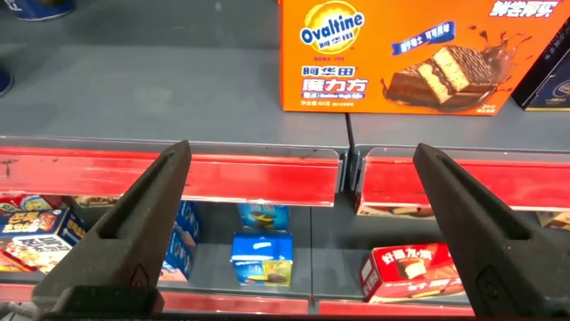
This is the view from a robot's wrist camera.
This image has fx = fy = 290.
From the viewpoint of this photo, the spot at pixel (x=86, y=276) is 6.6 centimetres away.
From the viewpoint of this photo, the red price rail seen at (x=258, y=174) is 23.3 centimetres away.
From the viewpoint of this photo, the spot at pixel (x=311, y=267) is 58.3 centimetres away.
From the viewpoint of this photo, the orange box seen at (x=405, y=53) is 20.8 centimetres away.
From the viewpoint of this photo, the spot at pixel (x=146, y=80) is 28.2 centimetres away.
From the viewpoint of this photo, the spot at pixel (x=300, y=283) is 56.6 centimetres away.
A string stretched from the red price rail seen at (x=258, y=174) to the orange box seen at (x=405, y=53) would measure 14.1 centimetres.
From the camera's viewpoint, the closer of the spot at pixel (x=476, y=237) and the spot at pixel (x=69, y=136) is the spot at pixel (x=476, y=237).
